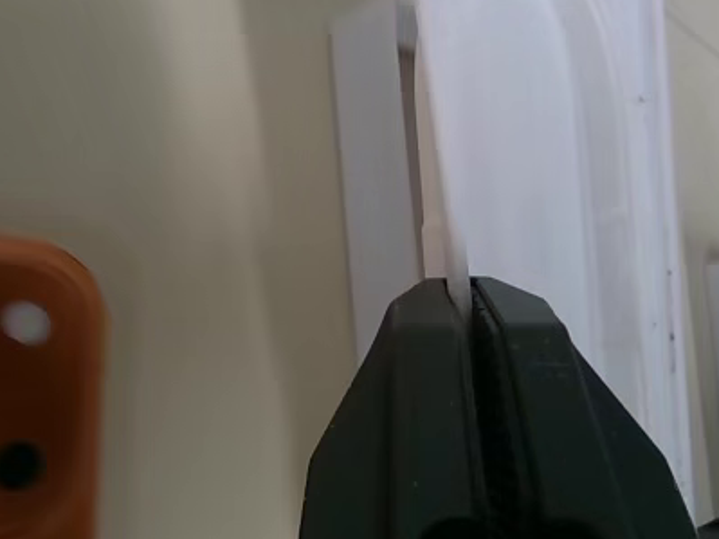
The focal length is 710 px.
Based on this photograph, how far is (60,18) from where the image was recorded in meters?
0.138

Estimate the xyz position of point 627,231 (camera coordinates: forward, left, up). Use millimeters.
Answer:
(169, -65, 9)

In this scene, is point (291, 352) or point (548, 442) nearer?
point (548, 442)

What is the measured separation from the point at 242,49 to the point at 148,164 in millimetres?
40

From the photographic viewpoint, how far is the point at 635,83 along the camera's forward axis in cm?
17.9

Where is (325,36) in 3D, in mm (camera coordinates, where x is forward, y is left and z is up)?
(185, 9, 61)

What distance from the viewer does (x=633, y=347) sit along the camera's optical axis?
6.59 inches

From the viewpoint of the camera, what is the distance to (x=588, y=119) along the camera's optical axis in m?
0.168

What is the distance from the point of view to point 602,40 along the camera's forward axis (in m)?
0.167

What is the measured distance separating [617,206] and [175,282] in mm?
104

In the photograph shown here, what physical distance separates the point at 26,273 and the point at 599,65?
133 mm

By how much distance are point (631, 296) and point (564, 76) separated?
5.5 centimetres

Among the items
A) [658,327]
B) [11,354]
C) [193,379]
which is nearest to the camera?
[11,354]

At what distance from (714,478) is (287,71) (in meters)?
0.261

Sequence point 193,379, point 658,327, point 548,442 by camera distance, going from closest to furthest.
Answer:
point 548,442 < point 193,379 < point 658,327

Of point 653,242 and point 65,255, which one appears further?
point 653,242

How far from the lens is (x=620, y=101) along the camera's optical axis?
170 millimetres

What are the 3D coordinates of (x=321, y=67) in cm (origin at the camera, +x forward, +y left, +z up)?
(18.3, 1.0, 5.2)

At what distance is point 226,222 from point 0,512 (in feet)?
0.232

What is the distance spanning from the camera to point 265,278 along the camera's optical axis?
0.162m

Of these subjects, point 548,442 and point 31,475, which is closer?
point 548,442

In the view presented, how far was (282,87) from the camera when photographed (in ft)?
0.567

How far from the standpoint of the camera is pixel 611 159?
0.554 ft
